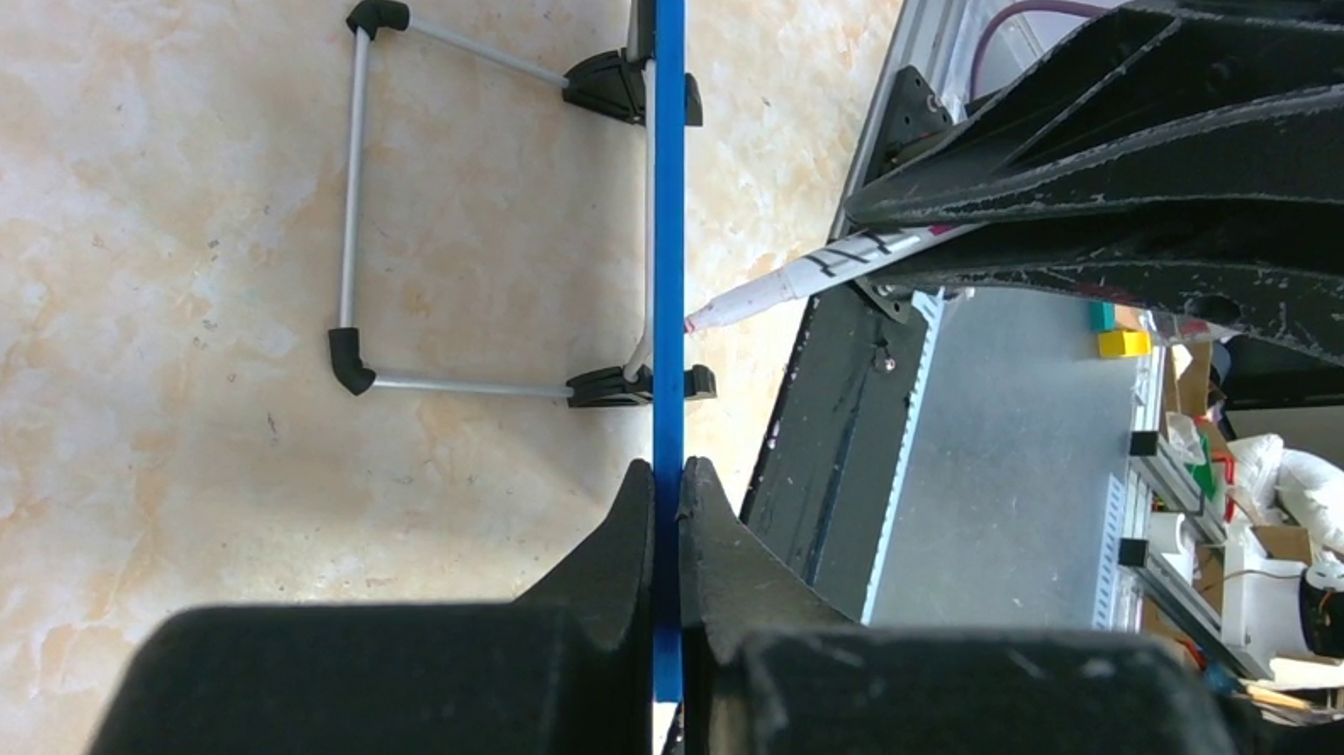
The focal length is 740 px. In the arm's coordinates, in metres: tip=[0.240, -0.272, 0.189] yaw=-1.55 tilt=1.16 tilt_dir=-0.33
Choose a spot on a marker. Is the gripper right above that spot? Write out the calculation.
Marker: pixel (854, 255)
Going straight down, the gripper lands at: (393, 490)
Gap right in the image ≈ 0.050 m
Gap up in the image ≈ 0.056 m
Image right, in the arm's axes = (cos(yaw), sin(yaw)) = (cos(-1.55), sin(-1.55)) = (0.021, -1.000)
Image up, in the arm's axes = (-sin(yaw), cos(yaw)) = (1.000, 0.021)
Move = gap right * image right + gap up * image up = 0.050 * (0.021, -1.000) + 0.056 * (1.000, 0.021) = (0.057, -0.049) m
Target = tip + move = (0.240, -0.272) + (0.057, -0.049) = (0.297, -0.321) m
Length of the move = sqrt(0.057^2 + (-0.049)^2) = 0.075 m
Lined up (within 0.02 m)? 0.075 >= 0.02, so no
